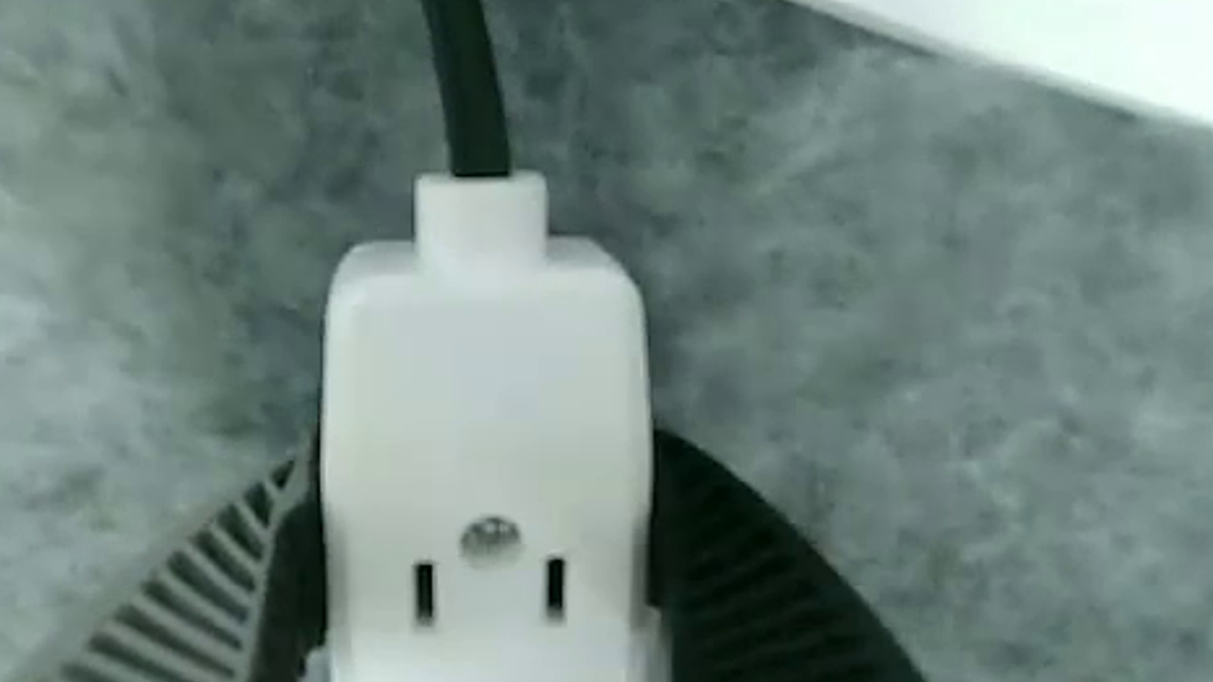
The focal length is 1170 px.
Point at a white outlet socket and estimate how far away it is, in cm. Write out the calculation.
Pixel: (482, 503)
Edges: (320, 479), (651, 470)
Apparent size = sqrt((651 - 320)^2 + (479 - 470)^2) = 331 px
Real size: about 2.9 cm
Depth = focal length * real size / apparent size = 1170 * 2.9 / 331 = 10.3 cm
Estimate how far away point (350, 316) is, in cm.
10.0
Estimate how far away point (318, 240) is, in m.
0.119
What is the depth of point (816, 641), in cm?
9.2
